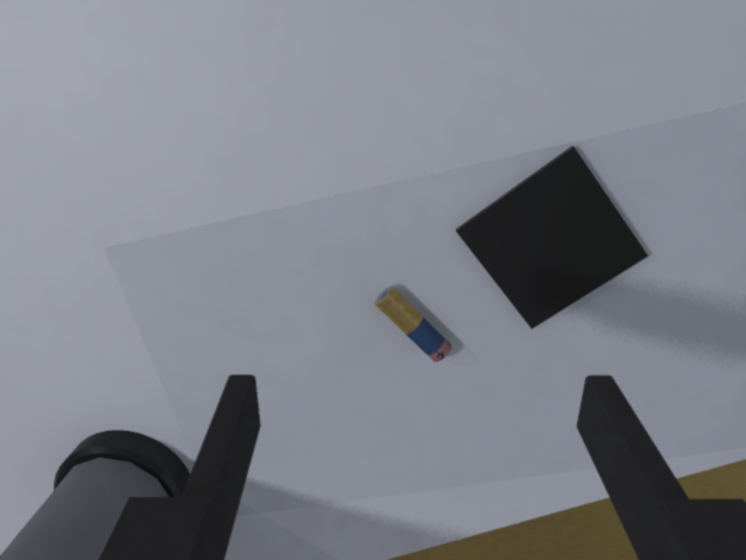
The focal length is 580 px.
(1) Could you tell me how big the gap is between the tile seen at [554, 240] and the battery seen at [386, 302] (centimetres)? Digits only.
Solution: 4.2
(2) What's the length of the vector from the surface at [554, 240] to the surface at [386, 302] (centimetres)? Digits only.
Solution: 9.6
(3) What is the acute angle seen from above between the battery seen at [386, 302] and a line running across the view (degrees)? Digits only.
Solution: 45
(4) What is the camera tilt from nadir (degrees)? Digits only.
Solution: 22
